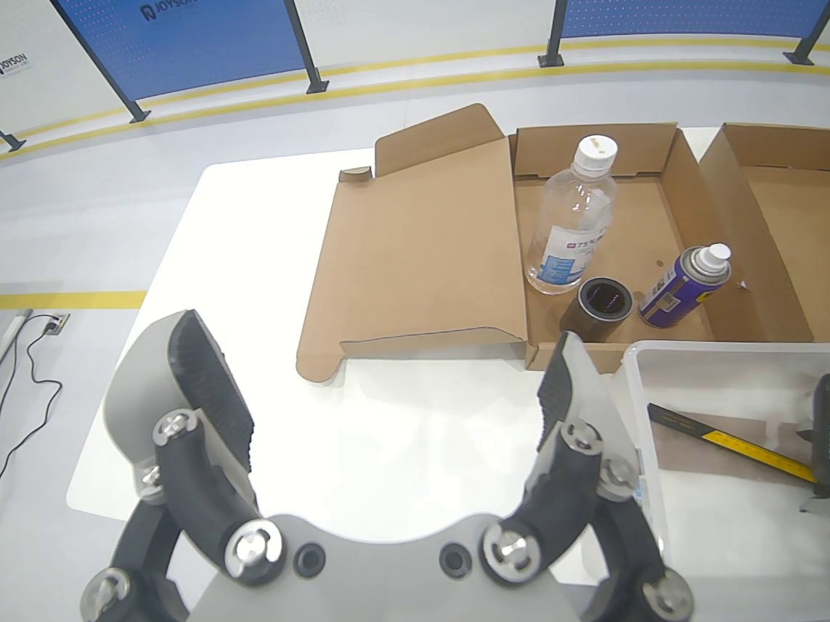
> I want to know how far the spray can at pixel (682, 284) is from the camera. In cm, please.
31.3
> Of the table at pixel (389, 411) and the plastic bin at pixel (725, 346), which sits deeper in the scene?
table
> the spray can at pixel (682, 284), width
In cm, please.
4.5
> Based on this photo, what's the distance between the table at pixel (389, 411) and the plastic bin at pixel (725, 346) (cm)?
31.0
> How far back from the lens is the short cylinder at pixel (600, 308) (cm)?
34.5
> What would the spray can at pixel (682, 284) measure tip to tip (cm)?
11.3
